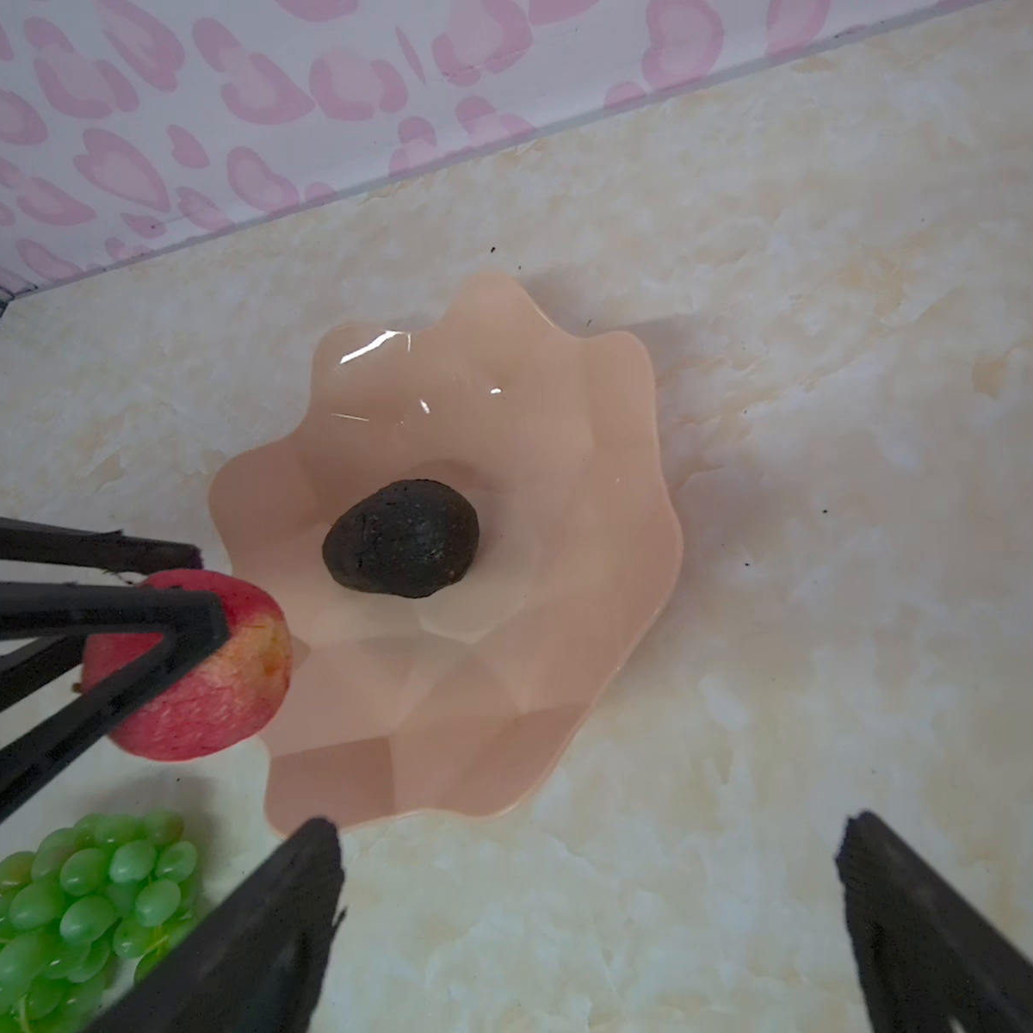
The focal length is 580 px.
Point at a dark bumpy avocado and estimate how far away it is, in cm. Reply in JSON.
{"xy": [403, 543], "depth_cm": 26.6}
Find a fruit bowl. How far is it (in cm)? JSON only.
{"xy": [443, 694], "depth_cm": 28.0}
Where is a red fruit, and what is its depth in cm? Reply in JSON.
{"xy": [219, 704], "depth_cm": 17.3}
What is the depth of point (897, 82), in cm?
34.7
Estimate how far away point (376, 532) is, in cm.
27.2
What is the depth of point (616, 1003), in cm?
22.8
